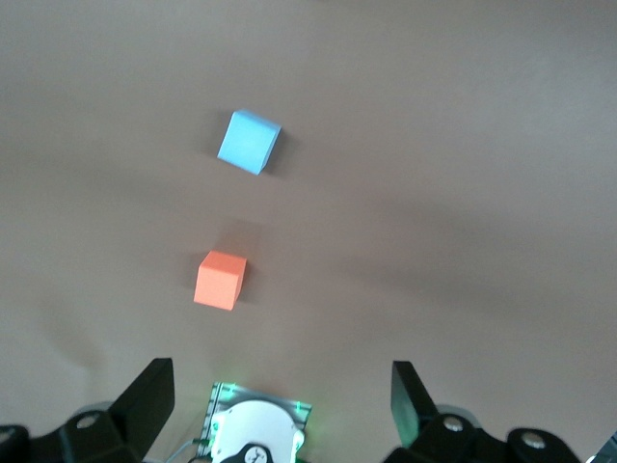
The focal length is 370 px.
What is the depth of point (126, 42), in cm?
49.8
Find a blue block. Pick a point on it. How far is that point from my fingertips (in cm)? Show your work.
Where the fingertips would meet: pixel (286, 368), depth ≈ 16.4 cm
Blue block: pixel (252, 134), depth ≈ 47.8 cm
Ahead = object depth − fingertip depth = 47.8 − 16.4 = 31.4 cm
Right of the fingertips ≈ -6.5 cm
Down from the fingertips ≈ -18.6 cm
Total distance = √(ahead² + right² + down²) = √(31.4² + (-6.5)² + (-18.6)²) = 37.1 cm
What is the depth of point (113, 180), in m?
0.570
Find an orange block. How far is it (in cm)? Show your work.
Pixel: (222, 270)
Opposite edges: (213, 306), (225, 254)
Span in pixels = √((225 − 213)² + (306 − 254)²) = 53 px
Actual span ≈ 8.4 cm
Depth = focal length × actual span / span in pixels = 370 × 8.4 / 53 = 58.6 cm
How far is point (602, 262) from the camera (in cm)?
58.4
